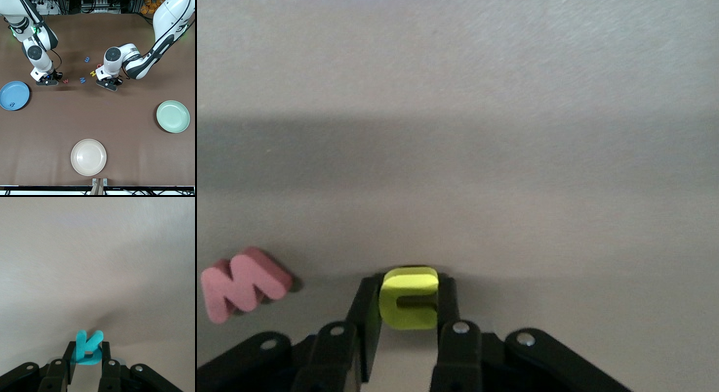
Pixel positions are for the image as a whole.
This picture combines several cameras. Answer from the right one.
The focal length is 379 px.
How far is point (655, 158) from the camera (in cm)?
15.1
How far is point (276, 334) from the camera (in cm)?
11.3
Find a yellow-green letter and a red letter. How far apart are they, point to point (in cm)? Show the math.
Yellow-green letter: pixel (410, 297), depth ≈ 14.8 cm
Red letter: pixel (244, 283), depth ≈ 15.6 cm
Offset in the image plane ≈ 7.0 cm
Depth offset = 15.6 − 14.8 = 0.8 cm
Total distance = √(offset in the image plane² + depth offset²) = √(7.0² + 0.8²) = 7.0 cm
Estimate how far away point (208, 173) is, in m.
0.153
